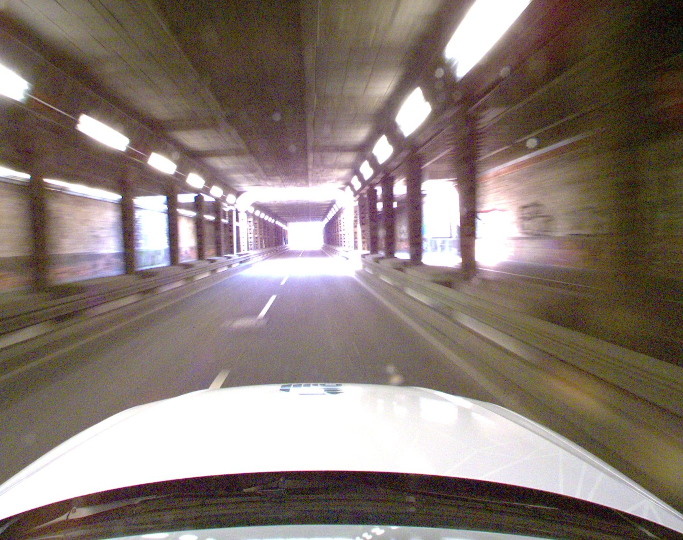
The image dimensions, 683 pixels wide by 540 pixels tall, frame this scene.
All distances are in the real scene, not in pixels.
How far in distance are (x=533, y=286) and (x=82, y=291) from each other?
25.9 ft

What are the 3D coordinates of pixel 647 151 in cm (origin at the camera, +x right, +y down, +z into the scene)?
(258, -101, 345)

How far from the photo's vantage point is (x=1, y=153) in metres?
10.8

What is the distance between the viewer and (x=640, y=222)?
361 cm

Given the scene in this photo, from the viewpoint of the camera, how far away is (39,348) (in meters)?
5.27

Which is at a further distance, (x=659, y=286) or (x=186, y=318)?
(x=186, y=318)

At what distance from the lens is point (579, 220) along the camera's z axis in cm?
1339

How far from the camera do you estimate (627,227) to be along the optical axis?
3499 mm

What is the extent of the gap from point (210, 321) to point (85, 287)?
2588 mm

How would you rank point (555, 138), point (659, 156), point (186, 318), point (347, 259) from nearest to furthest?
1. point (659, 156)
2. point (186, 318)
3. point (555, 138)
4. point (347, 259)

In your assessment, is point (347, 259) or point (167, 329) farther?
point (347, 259)

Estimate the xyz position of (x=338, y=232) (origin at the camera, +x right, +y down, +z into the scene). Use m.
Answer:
(-0.51, -3.76, 38.68)

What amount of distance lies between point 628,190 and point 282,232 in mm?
61866

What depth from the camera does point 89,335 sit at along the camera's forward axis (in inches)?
256

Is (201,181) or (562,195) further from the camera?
(201,181)

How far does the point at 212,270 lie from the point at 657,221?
16.5 metres

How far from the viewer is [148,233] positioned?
81.2ft

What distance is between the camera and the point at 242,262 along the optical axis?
24.4m

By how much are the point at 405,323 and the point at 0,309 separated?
6.39 meters

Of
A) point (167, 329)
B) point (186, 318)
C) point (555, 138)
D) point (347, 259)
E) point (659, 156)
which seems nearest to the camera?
point (659, 156)

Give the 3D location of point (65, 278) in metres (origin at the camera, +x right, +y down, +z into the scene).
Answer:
(-12.31, 0.40, 15.92)

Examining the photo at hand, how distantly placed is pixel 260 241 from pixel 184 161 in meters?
24.8

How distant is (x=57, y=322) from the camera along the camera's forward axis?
256 inches
